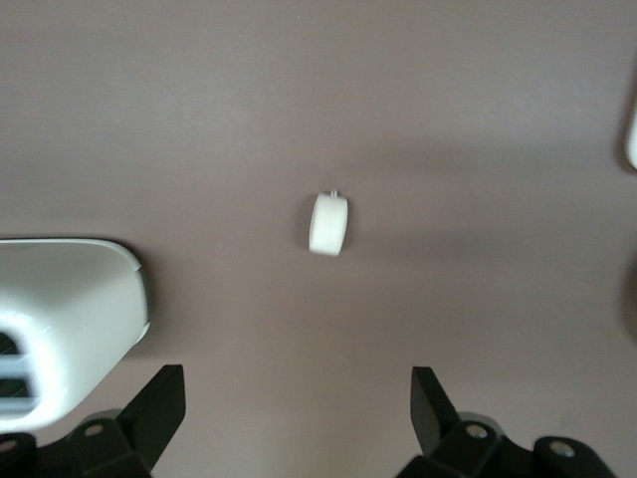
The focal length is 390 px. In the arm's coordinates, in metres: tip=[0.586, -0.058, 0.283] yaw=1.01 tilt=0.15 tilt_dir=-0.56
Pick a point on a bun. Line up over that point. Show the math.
Bun: pixel (328, 223)
Where the gripper would land: (311, 244)
Gap right in the image ≈ 0.018 m
Gap up in the image ≈ 0.023 m
Image right, in the arm's axes = (cos(yaw), sin(yaw)) = (cos(1.01), sin(1.01)) = (0.532, 0.847)
Image up, in the arm's axes = (-sin(yaw), cos(yaw)) = (-0.847, 0.532)
Move = gap right * image right + gap up * image up = 0.018 * (0.532, 0.847) + 0.023 * (-0.847, 0.532) = (-0.010, 0.027) m
Target = tip + move = (0.586, -0.058) + (-0.010, 0.027) = (0.576, -0.031) m
Distance to move = sqrt((-0.010)^2 + 0.027^2) = 0.029 m
Lined up before moving (within 0.02 m)? 0.029 >= 0.02, so no
